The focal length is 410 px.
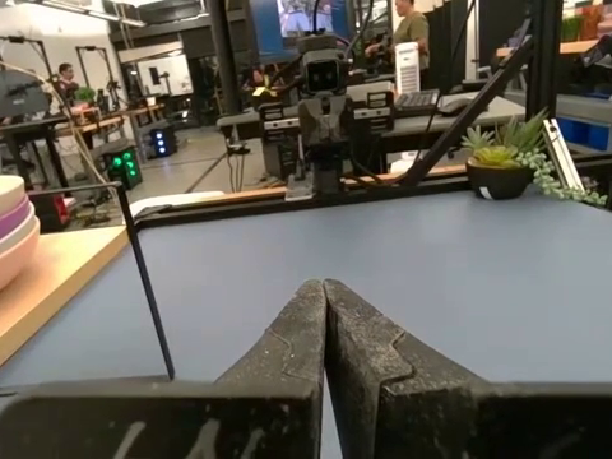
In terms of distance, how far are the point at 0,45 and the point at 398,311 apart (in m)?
5.617

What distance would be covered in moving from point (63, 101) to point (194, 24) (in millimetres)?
1931

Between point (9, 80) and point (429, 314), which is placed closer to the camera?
point (429, 314)

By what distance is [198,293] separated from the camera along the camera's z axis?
50.7 cm

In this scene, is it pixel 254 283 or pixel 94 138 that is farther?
pixel 94 138

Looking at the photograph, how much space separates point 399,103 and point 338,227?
728 millimetres

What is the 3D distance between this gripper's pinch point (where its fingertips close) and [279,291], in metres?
0.384

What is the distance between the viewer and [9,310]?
20.3 cm

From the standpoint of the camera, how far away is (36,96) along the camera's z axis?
4.331 metres

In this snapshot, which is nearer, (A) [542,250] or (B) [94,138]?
(A) [542,250]

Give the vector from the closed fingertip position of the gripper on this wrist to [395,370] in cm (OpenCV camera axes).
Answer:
(0.9, 0.1, -4.7)

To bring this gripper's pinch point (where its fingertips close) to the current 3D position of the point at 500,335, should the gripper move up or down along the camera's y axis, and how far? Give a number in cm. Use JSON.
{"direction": "down", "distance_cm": 7.2}

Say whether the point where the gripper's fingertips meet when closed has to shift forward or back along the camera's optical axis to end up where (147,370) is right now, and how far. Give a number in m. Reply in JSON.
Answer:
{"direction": "forward", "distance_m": 0.267}

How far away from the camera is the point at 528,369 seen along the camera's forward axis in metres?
0.323

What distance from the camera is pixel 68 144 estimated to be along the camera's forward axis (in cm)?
478.2

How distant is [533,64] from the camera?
2.201 feet

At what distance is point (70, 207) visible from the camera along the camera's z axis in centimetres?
448.9

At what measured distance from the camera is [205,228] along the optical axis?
2.409 ft

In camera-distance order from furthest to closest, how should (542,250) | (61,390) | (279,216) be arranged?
1. (279,216)
2. (542,250)
3. (61,390)

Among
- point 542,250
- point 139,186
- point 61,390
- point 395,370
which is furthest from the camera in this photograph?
point 139,186

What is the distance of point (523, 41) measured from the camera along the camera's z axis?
67.0 centimetres

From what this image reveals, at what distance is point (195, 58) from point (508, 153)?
5.449m

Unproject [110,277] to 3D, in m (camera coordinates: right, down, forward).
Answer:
(-0.285, 0.070, 0.585)

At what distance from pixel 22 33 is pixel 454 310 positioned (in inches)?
227.33

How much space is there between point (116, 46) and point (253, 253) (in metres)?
5.687

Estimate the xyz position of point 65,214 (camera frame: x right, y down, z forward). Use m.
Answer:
(-2.492, -0.152, 4.144)

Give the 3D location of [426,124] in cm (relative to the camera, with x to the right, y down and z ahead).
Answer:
(30.5, -26.7, 106.8)
